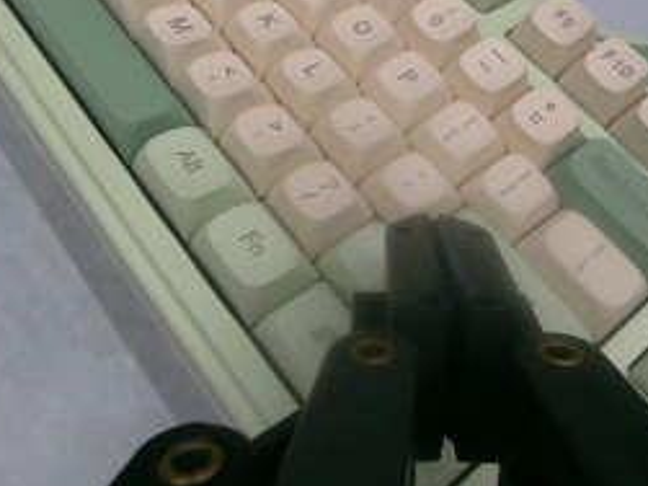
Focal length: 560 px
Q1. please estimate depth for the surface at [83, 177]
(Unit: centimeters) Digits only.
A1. 12.9

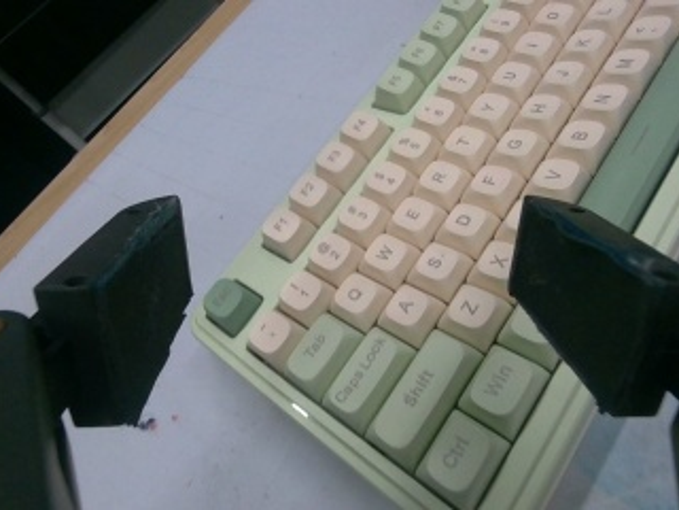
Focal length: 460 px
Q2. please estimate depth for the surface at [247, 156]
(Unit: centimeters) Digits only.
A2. 29.3

